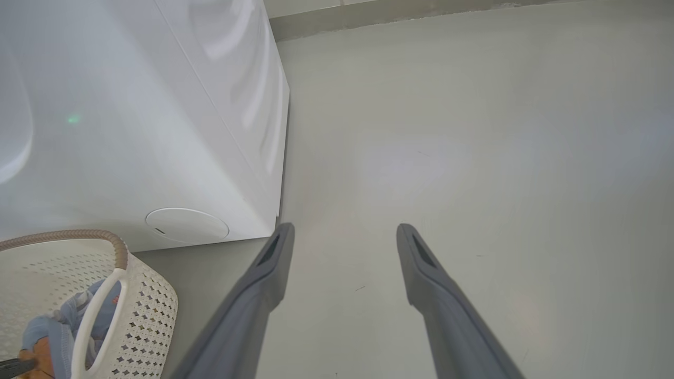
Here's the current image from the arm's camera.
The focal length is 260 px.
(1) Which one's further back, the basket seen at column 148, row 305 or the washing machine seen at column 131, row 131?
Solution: the basket
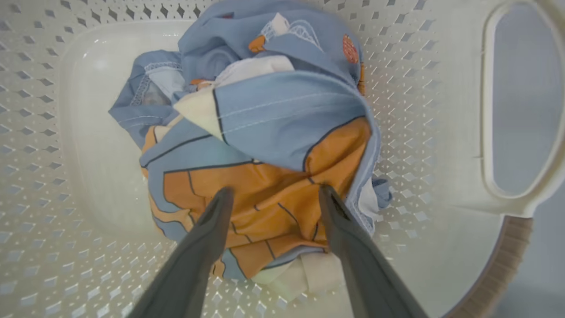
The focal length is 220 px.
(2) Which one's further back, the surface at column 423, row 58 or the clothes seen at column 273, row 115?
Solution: the surface at column 423, row 58
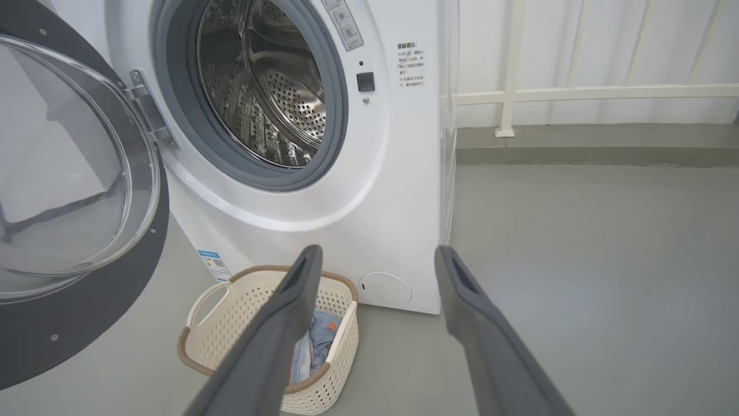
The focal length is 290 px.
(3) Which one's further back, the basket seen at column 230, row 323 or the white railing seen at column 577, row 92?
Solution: the white railing
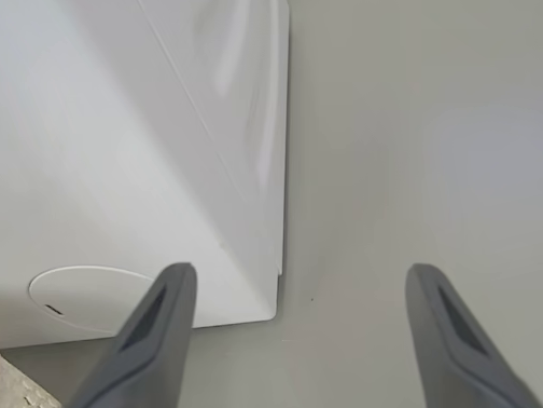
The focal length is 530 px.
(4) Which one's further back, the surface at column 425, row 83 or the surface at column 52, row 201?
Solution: the surface at column 425, row 83
